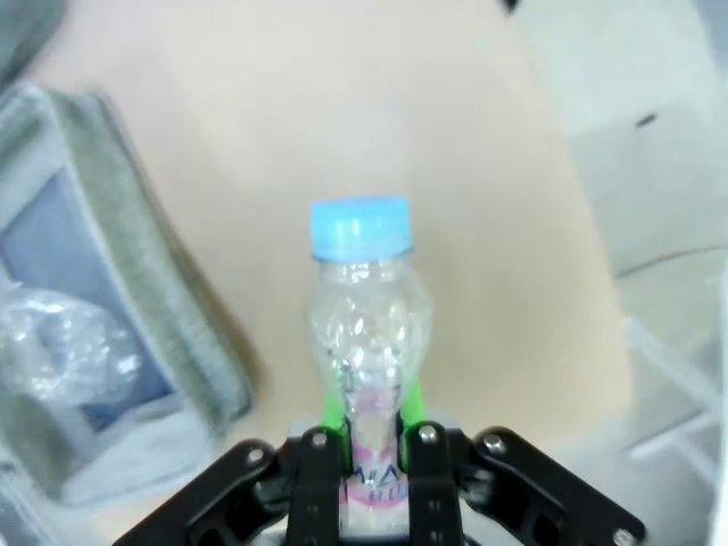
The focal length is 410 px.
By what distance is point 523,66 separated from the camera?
22.2 centimetres

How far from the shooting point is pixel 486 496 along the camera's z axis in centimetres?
10.0

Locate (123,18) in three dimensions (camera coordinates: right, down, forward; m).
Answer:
(-0.179, -0.203, 0.231)

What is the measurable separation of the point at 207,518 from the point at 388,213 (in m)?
0.093

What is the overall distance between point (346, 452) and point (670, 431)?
1.648m

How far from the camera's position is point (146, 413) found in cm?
28.3

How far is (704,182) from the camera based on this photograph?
97.4 cm

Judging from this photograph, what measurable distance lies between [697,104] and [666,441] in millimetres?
1198

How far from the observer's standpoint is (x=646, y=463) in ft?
3.997

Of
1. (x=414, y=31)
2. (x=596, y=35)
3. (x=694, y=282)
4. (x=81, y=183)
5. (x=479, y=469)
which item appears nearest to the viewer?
(x=479, y=469)

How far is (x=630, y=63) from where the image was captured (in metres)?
0.919

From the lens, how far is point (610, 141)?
3.237 ft

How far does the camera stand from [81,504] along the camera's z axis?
0.251 metres

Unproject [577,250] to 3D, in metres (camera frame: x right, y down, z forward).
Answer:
(0.143, -0.024, 0.250)

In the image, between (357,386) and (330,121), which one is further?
(330,121)

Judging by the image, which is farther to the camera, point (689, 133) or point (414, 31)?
point (689, 133)

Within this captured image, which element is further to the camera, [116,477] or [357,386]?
[116,477]

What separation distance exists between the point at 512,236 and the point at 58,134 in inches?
11.44

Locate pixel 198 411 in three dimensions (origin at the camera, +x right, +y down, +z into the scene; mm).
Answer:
(-93, 71, 220)

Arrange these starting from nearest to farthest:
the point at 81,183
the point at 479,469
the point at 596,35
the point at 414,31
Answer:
1. the point at 479,469
2. the point at 81,183
3. the point at 414,31
4. the point at 596,35

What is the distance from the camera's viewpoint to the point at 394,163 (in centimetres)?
24.7

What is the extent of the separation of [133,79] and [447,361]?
303mm

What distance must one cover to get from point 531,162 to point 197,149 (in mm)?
218
